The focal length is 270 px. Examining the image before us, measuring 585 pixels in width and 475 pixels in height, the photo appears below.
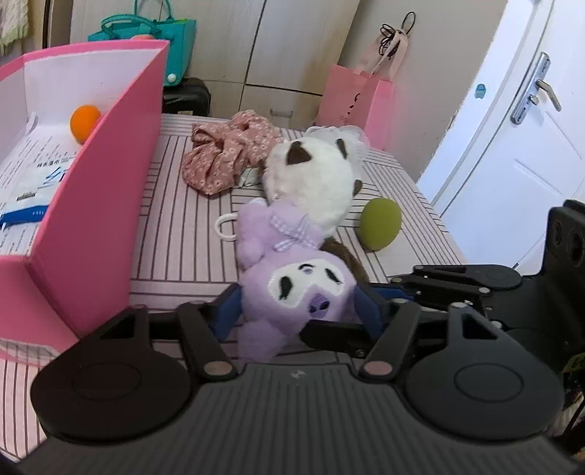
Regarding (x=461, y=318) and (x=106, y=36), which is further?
(x=106, y=36)

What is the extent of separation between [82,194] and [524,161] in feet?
2.995

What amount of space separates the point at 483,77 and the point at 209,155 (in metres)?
0.564

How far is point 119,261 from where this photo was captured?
124mm

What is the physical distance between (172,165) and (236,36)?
2.628 ft

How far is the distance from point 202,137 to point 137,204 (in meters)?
0.089

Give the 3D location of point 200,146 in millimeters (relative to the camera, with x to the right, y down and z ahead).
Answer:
(-88, -74, 234)

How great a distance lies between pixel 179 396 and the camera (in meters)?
0.045

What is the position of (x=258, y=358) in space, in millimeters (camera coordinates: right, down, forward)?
(-21, 75, 141)

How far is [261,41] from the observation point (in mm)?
810

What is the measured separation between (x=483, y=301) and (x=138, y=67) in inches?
14.49

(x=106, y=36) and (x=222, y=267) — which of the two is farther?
(x=106, y=36)

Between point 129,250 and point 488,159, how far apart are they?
75.0cm

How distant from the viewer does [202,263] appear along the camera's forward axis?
0.182 meters

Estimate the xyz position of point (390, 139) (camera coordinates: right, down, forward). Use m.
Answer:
(0.260, -0.240, 0.696)

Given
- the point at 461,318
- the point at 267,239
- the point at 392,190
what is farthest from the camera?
the point at 392,190

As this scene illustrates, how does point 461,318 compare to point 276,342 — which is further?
point 276,342

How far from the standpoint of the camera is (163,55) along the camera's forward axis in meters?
0.196

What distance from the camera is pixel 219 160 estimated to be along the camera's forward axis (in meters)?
0.215

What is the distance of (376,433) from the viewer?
0.119 feet

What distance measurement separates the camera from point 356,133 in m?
0.290

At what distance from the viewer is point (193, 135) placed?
0.231 metres

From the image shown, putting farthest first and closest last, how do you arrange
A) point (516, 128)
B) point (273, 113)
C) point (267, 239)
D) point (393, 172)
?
1. point (273, 113)
2. point (516, 128)
3. point (393, 172)
4. point (267, 239)
